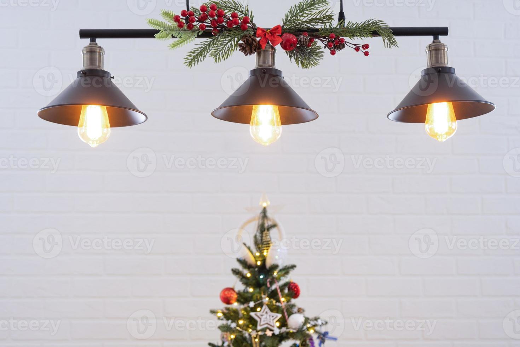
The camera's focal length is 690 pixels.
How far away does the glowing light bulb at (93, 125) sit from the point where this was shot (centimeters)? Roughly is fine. I'd say 145cm.
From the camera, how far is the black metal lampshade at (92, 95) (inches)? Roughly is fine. Around 53in.
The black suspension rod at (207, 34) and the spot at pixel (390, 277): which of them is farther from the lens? It would be the spot at pixel (390, 277).
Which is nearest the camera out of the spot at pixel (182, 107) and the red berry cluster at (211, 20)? The red berry cluster at (211, 20), by the look of it.
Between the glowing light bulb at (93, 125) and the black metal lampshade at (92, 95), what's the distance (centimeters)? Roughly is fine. roughly 11cm
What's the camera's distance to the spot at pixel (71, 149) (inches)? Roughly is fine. 84in from the camera.
